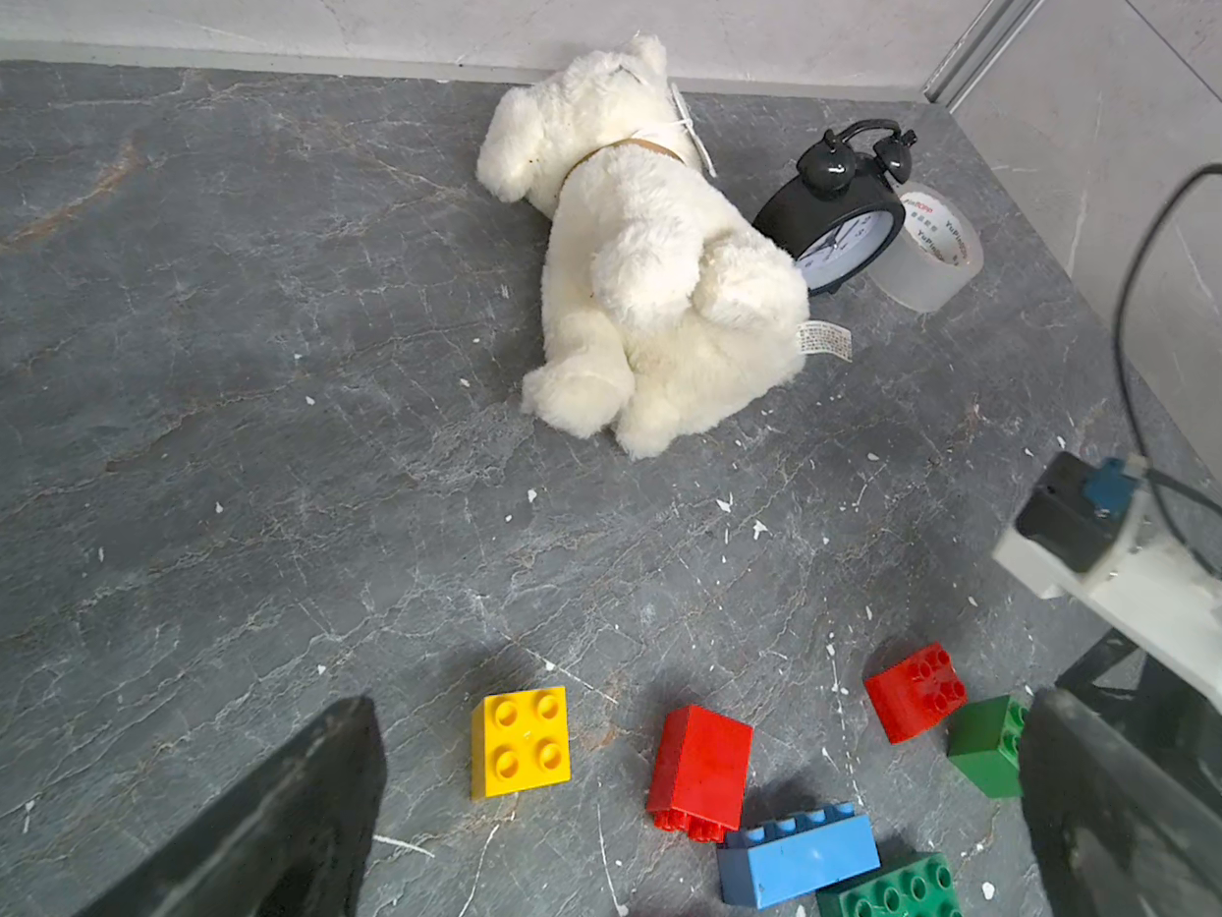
the depth move for the black alarm clock seen at x=829, y=218 to reach the yellow brick seen at x=521, y=722, relative to the camera, is closer
In the image, the yellow brick seen at x=521, y=722 is, relative to the green brick seen at x=888, y=915, on the left.
The tape roll seen at x=927, y=263, compared to the yellow brick seen at x=521, y=722, appears on the right side in the image.
from the camera's view, the black alarm clock seen at x=829, y=218 is, relative to the yellow brick seen at x=521, y=722, on the right.
The horizontal direction the plush toy seen at x=672, y=292 must move in the image to reach the tape roll seen at x=927, y=263 is right.
The way the tape roll seen at x=927, y=263 must go, vertically in the frame, to land at the green brick seen at x=888, y=915 is down.
The answer for where the yellow brick seen at x=521, y=722 is vertically in the image relative to the tape roll seen at x=927, y=263 is down.
toward the tape roll seen at x=927, y=263, the camera-relative depth direction for the green brick seen at x=888, y=915: farther
